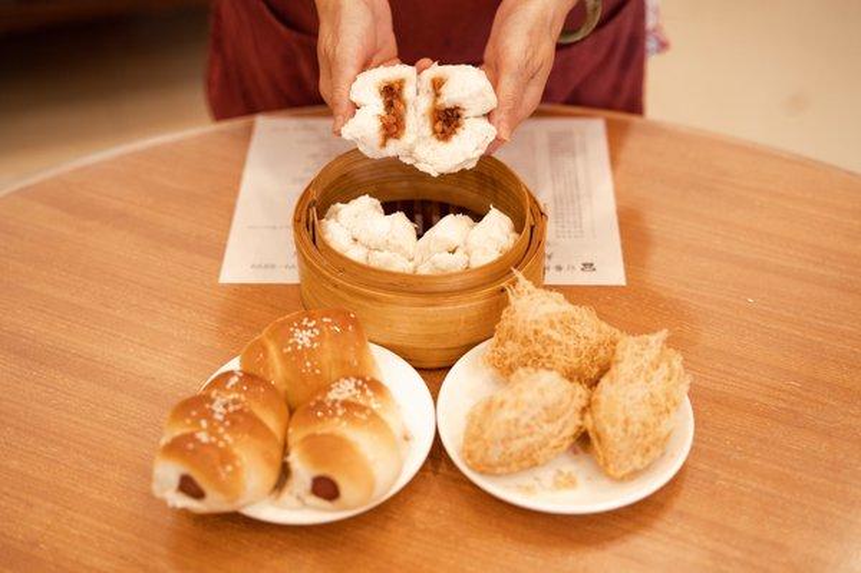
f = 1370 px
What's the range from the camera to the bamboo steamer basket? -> Approx. 87cm
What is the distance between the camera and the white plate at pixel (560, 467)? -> Approx. 82cm
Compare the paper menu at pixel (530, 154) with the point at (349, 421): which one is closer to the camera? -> The point at (349, 421)
